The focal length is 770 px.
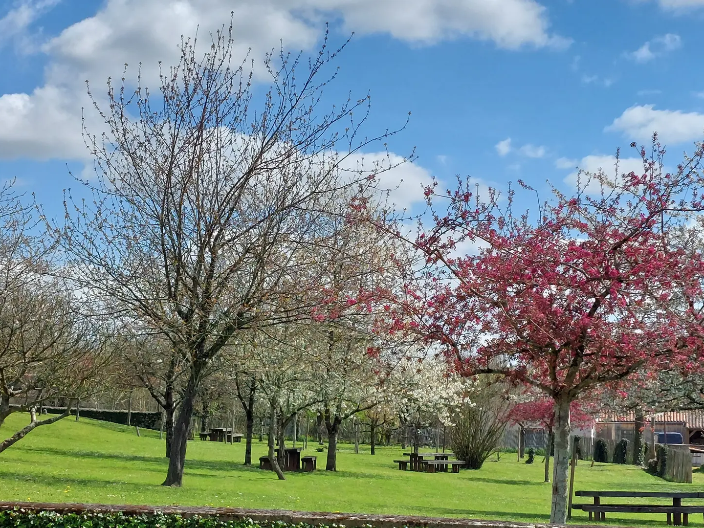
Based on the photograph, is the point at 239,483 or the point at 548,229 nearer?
the point at 548,229

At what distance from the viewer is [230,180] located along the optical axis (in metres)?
13.6

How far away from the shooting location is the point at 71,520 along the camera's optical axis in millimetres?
7762

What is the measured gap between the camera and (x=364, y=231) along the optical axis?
17.4 metres

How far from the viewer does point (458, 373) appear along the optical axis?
32.5ft

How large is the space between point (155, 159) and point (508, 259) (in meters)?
7.20

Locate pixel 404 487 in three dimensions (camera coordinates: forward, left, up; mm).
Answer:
(22122, -1497, -6441)

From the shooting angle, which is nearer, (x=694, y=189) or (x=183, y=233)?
(x=694, y=189)

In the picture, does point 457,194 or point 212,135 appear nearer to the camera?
point 457,194

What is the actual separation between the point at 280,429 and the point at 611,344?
52.6ft

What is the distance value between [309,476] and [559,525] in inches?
593

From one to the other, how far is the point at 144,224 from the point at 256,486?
24.6ft

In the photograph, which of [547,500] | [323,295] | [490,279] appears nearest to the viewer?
[490,279]

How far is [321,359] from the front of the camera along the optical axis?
16.9m

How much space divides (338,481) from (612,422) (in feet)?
97.8

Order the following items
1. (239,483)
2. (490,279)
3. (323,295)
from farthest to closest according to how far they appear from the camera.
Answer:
(239,483), (323,295), (490,279)

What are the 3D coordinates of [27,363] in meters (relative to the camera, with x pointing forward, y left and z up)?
(21.04, 8.97, -2.76)

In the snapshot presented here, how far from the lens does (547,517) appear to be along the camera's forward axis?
55.6 ft

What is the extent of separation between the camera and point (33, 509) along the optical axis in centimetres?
785

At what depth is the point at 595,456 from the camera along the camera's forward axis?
45.5 m

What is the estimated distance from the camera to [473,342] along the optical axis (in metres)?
9.74

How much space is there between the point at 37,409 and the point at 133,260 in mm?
32027

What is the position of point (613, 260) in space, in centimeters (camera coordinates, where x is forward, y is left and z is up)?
(904, -306, 4)
